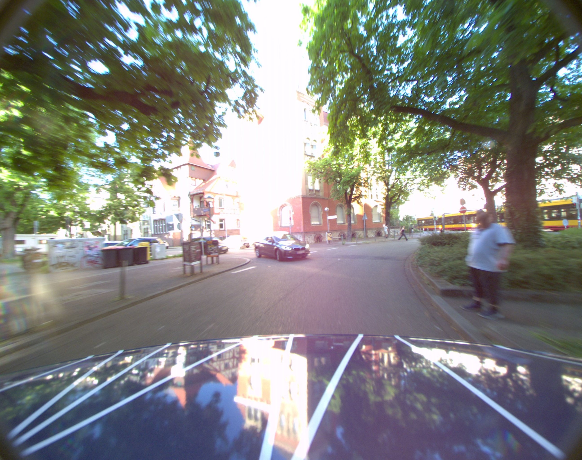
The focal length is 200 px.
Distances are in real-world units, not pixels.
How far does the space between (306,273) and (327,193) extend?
18271 millimetres

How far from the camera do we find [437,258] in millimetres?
6923

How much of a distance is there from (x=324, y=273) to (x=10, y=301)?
9.34 metres

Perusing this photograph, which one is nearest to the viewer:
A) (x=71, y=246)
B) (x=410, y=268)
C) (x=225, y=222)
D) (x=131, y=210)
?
(x=410, y=268)

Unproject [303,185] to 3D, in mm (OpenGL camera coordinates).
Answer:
(1225, 5046, -22280)

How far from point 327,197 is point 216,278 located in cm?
1904

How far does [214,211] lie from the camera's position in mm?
34745

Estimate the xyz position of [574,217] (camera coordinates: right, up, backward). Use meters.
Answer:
(26.80, 1.43, -19.43)

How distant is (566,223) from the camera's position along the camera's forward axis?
20.0m

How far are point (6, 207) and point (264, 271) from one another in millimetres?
27586

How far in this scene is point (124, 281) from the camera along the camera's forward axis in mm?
7813

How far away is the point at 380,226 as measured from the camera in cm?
2916

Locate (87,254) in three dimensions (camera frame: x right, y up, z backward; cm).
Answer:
(-1103, -117, -1103)

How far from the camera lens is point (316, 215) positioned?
2388 centimetres

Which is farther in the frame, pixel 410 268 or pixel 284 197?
pixel 284 197

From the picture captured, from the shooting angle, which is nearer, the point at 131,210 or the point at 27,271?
the point at 27,271

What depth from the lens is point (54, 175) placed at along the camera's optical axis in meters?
5.84

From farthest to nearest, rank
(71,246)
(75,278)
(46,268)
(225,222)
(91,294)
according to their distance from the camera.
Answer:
(225,222), (46,268), (71,246), (75,278), (91,294)

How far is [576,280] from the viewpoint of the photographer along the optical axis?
11.6 ft

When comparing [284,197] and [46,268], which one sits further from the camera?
[284,197]

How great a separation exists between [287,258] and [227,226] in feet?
96.8

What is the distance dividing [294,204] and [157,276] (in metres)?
15.7

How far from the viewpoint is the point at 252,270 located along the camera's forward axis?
30.3 ft
